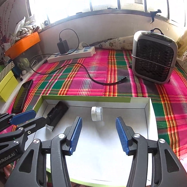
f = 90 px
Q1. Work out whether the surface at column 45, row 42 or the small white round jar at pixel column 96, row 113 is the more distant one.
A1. the surface at column 45, row 42

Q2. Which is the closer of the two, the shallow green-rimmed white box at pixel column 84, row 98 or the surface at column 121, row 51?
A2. the shallow green-rimmed white box at pixel column 84, row 98

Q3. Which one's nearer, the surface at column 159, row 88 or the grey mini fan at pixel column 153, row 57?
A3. the grey mini fan at pixel column 153, row 57

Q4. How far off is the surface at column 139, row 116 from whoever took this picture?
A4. 0.149 meters

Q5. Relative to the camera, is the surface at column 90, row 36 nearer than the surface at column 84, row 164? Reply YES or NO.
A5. NO

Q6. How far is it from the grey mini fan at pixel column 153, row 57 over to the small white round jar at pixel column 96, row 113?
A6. 0.180 meters

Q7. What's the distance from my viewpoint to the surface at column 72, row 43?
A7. 0.453 meters

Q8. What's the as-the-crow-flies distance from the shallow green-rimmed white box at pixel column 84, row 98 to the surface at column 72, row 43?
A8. 0.430 meters

